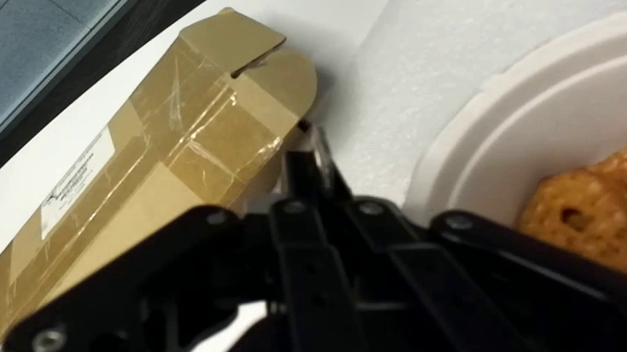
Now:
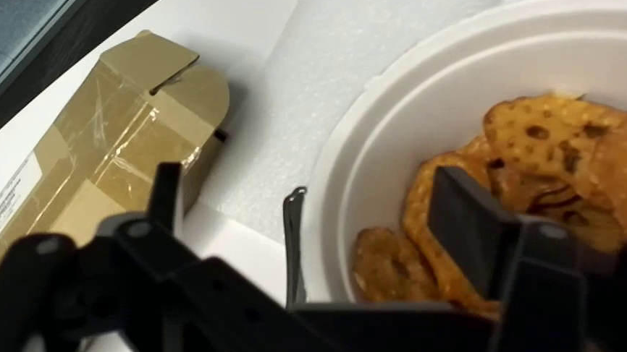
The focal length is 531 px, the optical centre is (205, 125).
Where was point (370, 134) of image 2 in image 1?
[484, 140]
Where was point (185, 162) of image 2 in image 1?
[265, 153]
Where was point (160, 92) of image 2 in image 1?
[242, 76]
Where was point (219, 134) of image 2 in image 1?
[302, 124]
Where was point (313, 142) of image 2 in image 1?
[408, 140]
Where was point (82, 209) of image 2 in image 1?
[153, 192]
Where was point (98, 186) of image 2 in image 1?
[171, 170]
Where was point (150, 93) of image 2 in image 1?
[232, 76]
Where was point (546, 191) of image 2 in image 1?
out of view
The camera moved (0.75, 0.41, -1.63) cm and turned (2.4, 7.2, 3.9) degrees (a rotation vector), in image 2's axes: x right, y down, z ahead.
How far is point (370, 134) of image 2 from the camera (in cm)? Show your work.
Match in image 1: (484, 140)
Lens distortion: small
Without the rotation = (484, 140) rotated by (-2.4, -7.2, -3.9) degrees = (405, 145)
Parallax in x = 405 - 370 = 35 px
Pixels from centre = 405 - 205 = 200 px
Depth = (focal length * move right - pixels from centre * move ahead) / parallax = (531 * 0.75 - 200 * (-1.63)) / 35 = (398.25 - (-326)) / 35 = 724.25 / 35 = 20.7 cm
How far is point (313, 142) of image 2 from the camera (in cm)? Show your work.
Match in image 1: (408, 140)
Lens distortion: small
Without the rotation = (408, 140) rotated by (-2.4, -7.2, -3.9) degrees = (336, 150)
Parallax in x = 336 - 313 = 23 px
Pixels from centre = 336 - 205 = 131 px
Depth = (focal length * move right - pixels from centre * move ahead) / parallax = (531 * 0.75 - 131 * (-1.63)) / 23 = (398.25 - (-213.53)) / 23 = 611.78 / 23 = 26.6 cm
